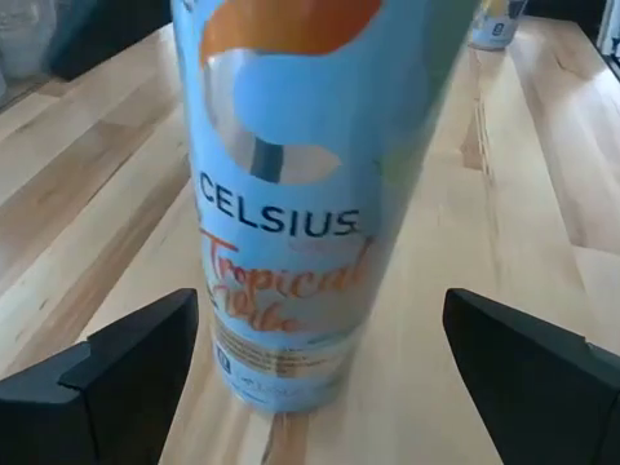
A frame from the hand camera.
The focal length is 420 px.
Estimate depth: point (306,160).
a. 7.3 centimetres b. 14.9 centimetres
a
Assess if point (310,432) is at a larger distance from the camera than point (248,23).
a. Yes b. No
a
Report the depth value at point (274,153).
a. 7.3 centimetres b. 14.0 centimetres c. 27.0 centimetres d. 52.1 centimetres
a
